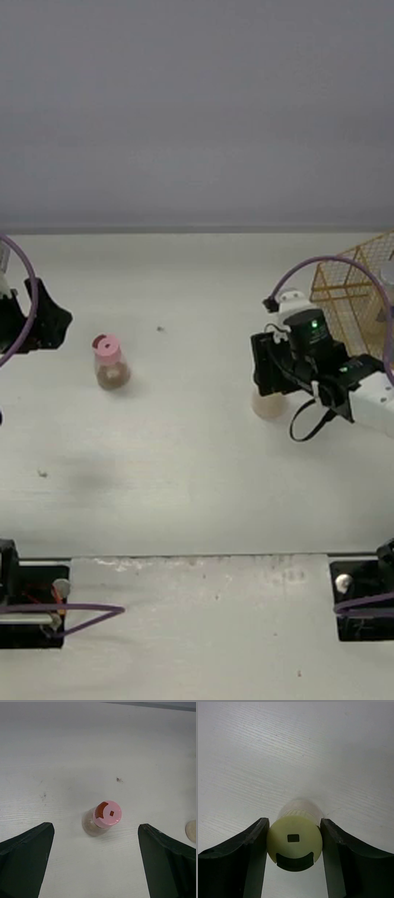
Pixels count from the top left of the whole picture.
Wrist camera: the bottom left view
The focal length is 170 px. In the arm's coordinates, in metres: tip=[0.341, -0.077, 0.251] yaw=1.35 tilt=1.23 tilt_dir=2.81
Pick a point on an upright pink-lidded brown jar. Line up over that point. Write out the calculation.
Upright pink-lidded brown jar: at (105, 816)
Spot straight below the gripper: (66, 848)
Error right in the image: about 0.052 m
Error up in the image: about 0.047 m
Image right, in the arm's axes = (cos(yaw), sin(yaw)) = (cos(1.35), sin(1.35)) = (0.219, 0.976)
Image up, in the arm's axes = (-sin(yaw), cos(yaw)) = (-0.976, 0.219)
Move = error right * image right + error up * image up = 0.052 * (0.219, 0.976) + 0.047 * (-0.976, 0.219) = (-0.034, 0.061) m
Target = tip + move = (0.341, -0.077) + (-0.034, 0.061) = (0.307, -0.016) m
Distance to move = sqrt((-0.034)^2 + 0.061^2) = 0.070 m
Lined up to begin with (within 0.02 m)? 0.070 >= 0.02, so no
